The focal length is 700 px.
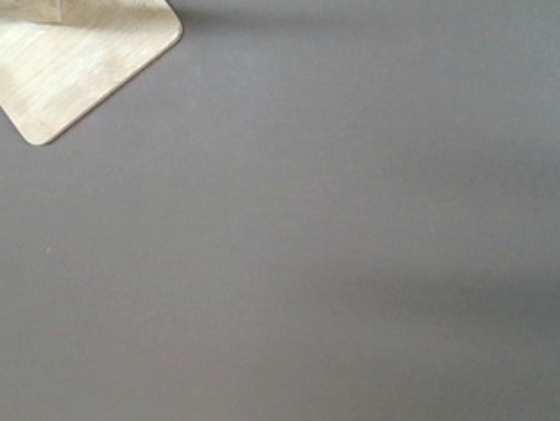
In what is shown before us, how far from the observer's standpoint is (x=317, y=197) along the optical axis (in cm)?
56.9

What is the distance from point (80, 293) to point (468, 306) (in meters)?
0.323

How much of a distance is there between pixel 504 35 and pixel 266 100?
183mm

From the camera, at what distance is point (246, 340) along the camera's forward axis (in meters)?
0.589

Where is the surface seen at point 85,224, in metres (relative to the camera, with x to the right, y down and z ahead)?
(-0.165, 0.012, 0.582)

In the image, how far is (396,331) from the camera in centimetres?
58.1

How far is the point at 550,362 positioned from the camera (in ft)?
1.897

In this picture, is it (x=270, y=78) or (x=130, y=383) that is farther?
(x=130, y=383)

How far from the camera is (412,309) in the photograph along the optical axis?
578 mm

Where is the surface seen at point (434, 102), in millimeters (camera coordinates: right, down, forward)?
(116, -82, 555)

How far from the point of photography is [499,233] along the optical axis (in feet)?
1.857

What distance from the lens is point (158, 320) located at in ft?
1.938

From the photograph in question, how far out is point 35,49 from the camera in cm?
55.5

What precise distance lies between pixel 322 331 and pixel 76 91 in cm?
28.2

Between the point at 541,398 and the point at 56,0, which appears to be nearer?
the point at 56,0

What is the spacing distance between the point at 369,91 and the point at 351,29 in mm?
49

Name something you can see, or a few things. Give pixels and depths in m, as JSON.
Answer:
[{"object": "wooden stand", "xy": [53, 6], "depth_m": 0.526}]
